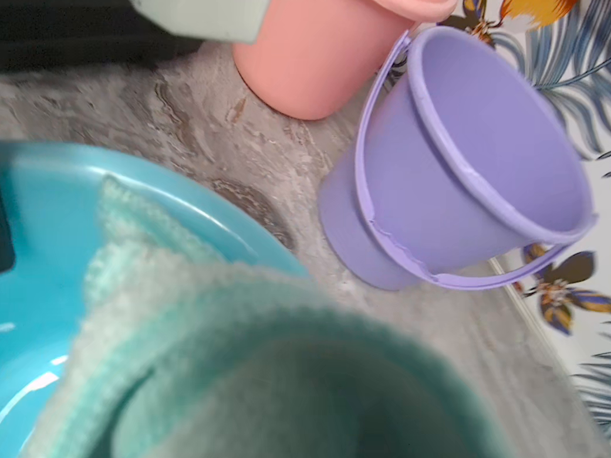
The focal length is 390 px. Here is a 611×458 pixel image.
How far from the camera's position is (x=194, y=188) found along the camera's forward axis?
0.122 m

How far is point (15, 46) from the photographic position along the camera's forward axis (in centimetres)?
31.3

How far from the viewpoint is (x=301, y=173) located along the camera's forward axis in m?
0.480

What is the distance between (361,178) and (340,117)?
230 mm

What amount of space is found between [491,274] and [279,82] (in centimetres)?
38.0

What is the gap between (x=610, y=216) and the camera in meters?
0.545

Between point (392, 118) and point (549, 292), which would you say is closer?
point (392, 118)

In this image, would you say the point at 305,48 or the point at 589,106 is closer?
the point at 305,48

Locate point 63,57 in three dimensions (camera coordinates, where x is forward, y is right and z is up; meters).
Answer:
(0.355, -0.230, 0.151)

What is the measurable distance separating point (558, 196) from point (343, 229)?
0.205 meters

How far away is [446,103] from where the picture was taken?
460 millimetres

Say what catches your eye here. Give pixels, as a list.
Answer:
- pale mint cloth (257, 426)

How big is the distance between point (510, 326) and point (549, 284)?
3.98 inches

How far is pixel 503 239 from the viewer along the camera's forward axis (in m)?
0.334

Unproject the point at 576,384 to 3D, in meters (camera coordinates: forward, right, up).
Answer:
(0.598, 0.376, -0.208)

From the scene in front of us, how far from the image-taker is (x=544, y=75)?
56.7 centimetres

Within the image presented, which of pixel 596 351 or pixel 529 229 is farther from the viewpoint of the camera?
pixel 596 351

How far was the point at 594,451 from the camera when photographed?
1.787ft
